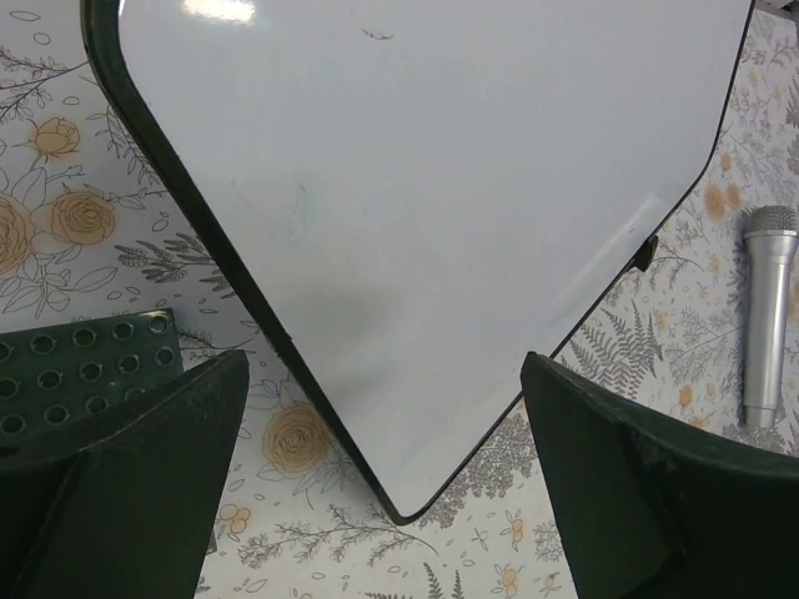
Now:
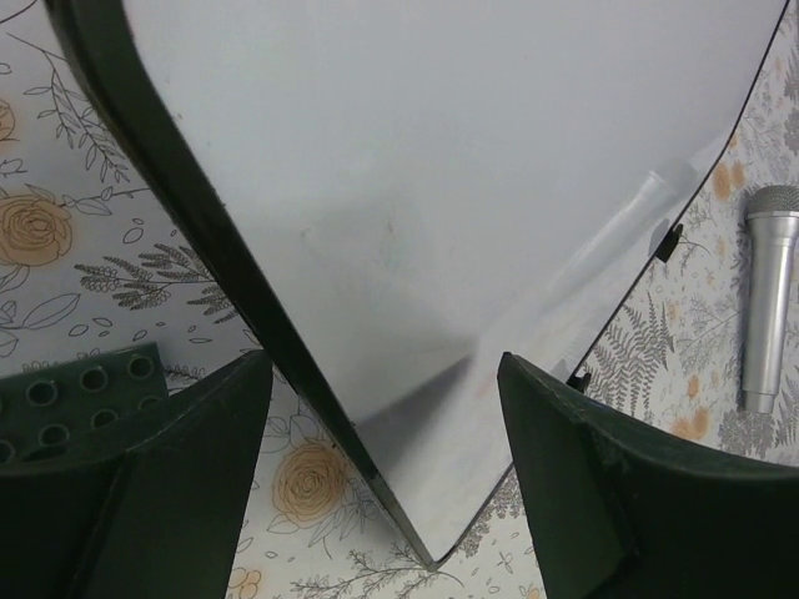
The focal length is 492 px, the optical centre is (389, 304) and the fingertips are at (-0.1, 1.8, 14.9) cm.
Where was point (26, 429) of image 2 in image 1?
[71, 364]
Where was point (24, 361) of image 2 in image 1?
[73, 315]
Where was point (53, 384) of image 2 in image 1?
[92, 332]
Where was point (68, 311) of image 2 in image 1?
[107, 280]
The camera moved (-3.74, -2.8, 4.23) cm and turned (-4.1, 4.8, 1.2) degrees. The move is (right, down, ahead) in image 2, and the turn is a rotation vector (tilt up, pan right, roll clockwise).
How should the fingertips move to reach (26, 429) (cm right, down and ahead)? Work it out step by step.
Same point in image 1: (71, 364)
Lens distortion: small
Corrected for the turn = (71, 364) rotated by (4.1, -4.8, -1.2) degrees = (13, 338)
Parallax in y = 338 - 429 = -91 px
Pixels from centre = 338 - 304 = 34 px
Depth = (focal length × move down - pixels from centre × move ahead) / parallax = (492 × (-2.8) - 34 × 4.23) / (-91) = (-1377.6 - 143.82) / (-91) = -1521.42 / (-91) = 16.7 cm
Right of the camera ≈ -12.5 cm
Down from the camera ≈ 4.3 cm
From the fingertips = (right, down, depth) - fingertips = (-12.5, 4.3, 16.7) - (-0.1, 1.8, 14.9) = (-12.4, 2.5, 1.8) cm
Would the fingertips close on that exact spot? no
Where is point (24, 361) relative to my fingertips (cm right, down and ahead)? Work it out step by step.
Same point in image 1: (73, 315)
Lens distortion: small
Corrected for the turn = (73, 315) rotated by (4.1, -4.8, -1.2) degrees = (11, 287)
Parallax in y = 287 - 361 = -74 px
Pixels from centre = 287 - 304 = -17 px
Depth = (focal length × move down - pixels from centre × move ahead) / parallax = (492 × (-2.8) - (-17) × 4.23) / (-74) = (-1377.6 - (-71.91)) / (-74) = -1305.69 / (-74) = 17.6 cm
Right of the camera ≈ -13.3 cm
Down from the camera ≈ 2.1 cm
From the fingertips = (right, down, depth) - fingertips = (-13.3, 2.1, 17.6) - (-0.1, 1.8, 14.9) = (-13.2, 0.3, 2.7) cm
Would the fingertips close on that exact spot? no
